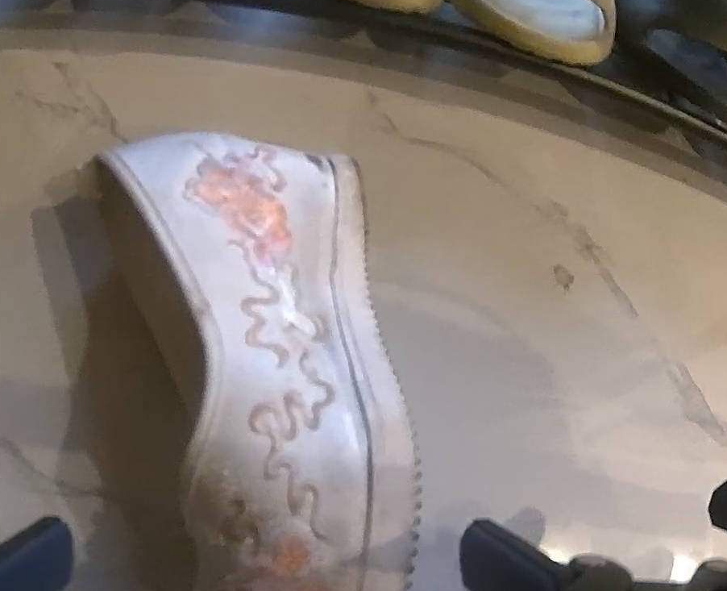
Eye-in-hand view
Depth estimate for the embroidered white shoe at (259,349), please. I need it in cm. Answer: 17.6 centimeters.
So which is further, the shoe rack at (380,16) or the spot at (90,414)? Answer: The shoe rack at (380,16).
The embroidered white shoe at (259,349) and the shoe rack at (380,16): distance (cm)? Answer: 21.0 centimeters.
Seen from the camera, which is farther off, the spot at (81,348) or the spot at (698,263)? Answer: The spot at (698,263).
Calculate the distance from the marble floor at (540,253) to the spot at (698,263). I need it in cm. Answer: 13.3 centimeters.
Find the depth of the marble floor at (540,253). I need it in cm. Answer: 31.7 centimeters.
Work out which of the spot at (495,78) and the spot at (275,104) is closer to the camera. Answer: The spot at (275,104).
